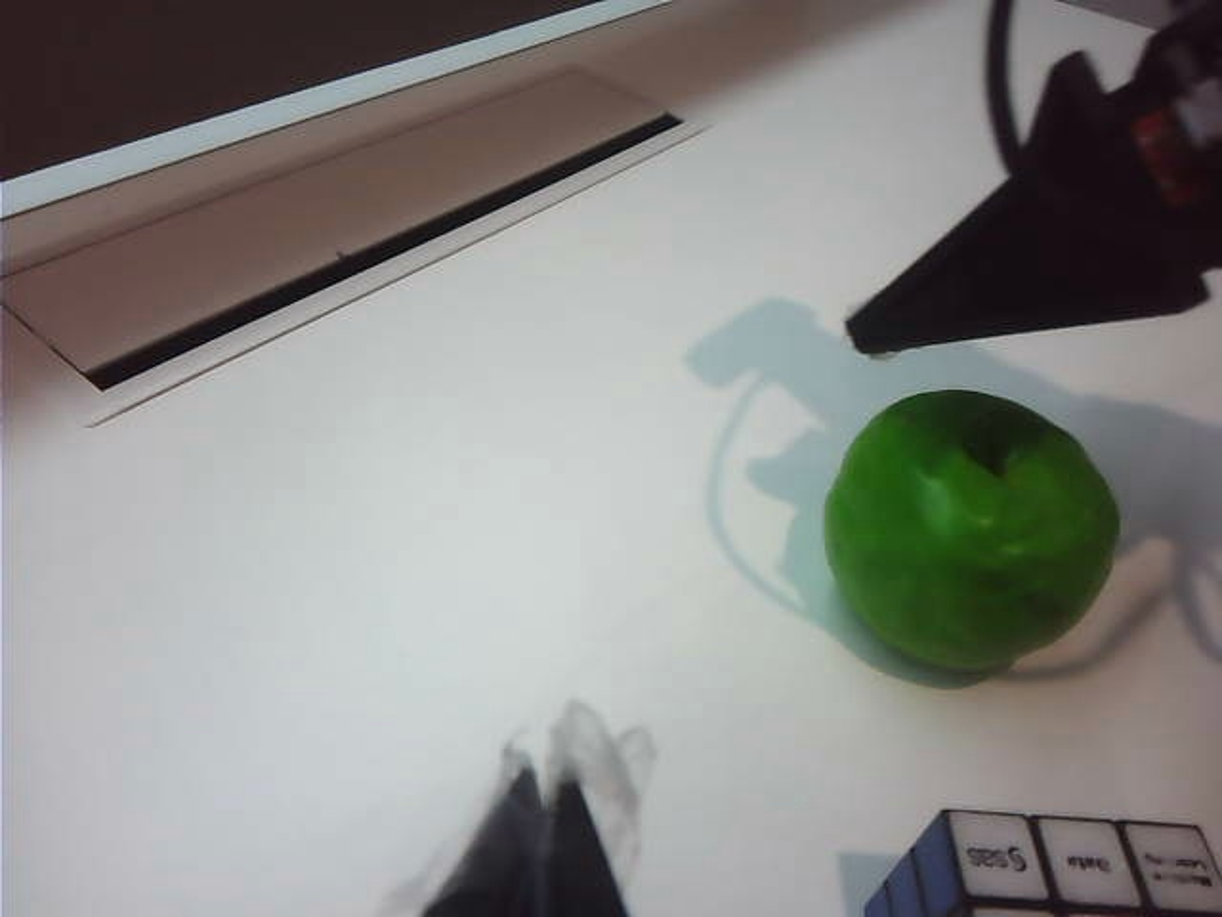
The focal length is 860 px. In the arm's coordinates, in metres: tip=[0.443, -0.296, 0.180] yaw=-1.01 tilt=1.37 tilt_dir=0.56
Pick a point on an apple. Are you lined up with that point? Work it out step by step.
Apple: pixel (972, 530)
Where the gripper would land, going straight down: below the image
Offset right in the image ≈ 0.099 m
Offset up in the image ≈ 0.115 m
Image right, in the arm's axes = (cos(yaw), sin(yaw)) = (cos(-1.01), sin(-1.01)) = (0.532, -0.847)
Image up, in the arm's axes = (-sin(yaw), cos(yaw)) = (0.847, 0.532)
Move = offset right · image right + offset up · image up = 0.099 · (0.532, -0.847) + 0.115 · (0.847, 0.532) = (0.150, -0.023) m
Goal = tip + move = (0.443, -0.296) + (0.150, -0.023) = (0.593, -0.319) m
Distance to move = √(0.150² + (-0.023)²) = 0.152 m
Lined up (within 0.02 m)? 0.152 ≥ 0.02, so no
